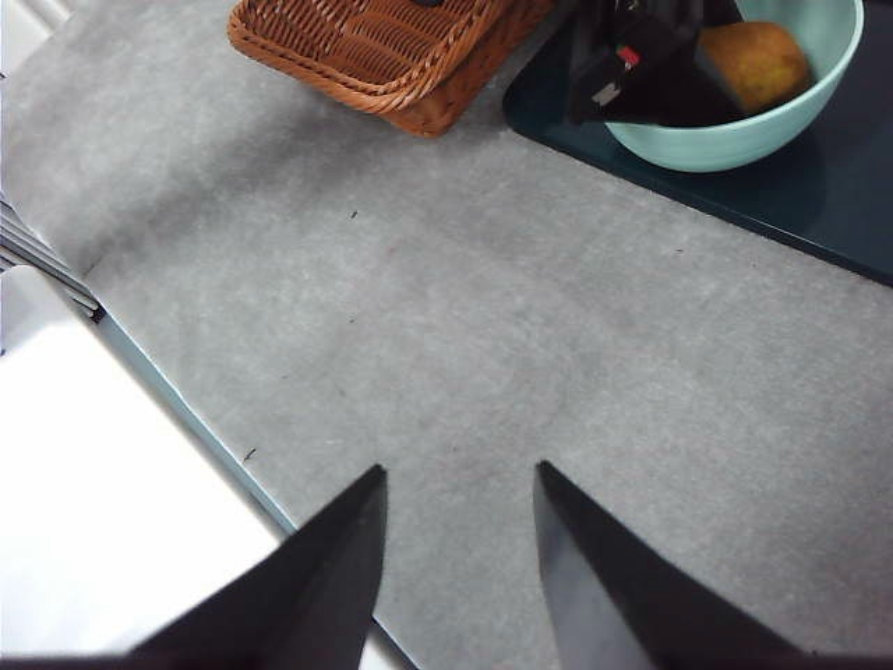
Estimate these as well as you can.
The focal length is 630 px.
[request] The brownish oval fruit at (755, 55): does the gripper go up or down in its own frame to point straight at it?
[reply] up
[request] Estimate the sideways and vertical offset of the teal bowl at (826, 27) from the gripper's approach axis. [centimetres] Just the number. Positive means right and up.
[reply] 16.6, 9.8
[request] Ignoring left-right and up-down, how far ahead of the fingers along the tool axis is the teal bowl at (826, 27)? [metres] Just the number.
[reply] 0.211
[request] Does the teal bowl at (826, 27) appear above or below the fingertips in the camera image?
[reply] above
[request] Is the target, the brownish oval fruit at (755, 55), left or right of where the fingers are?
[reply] right
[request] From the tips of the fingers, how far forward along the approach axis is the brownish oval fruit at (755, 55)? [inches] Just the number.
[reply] 8.1
